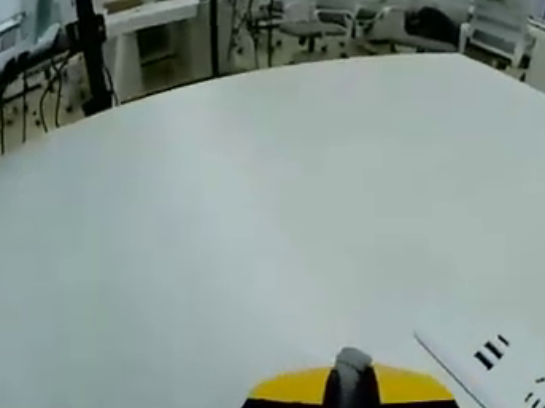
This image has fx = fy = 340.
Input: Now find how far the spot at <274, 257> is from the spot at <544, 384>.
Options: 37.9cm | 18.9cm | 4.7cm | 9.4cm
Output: 18.9cm
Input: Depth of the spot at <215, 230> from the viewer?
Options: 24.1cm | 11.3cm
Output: 24.1cm
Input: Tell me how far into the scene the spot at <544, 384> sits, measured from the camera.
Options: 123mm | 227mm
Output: 123mm
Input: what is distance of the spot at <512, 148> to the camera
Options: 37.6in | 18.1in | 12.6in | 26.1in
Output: 12.6in
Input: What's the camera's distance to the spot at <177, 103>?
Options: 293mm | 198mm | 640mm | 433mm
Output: 433mm
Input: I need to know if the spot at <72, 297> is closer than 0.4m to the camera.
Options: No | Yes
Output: Yes
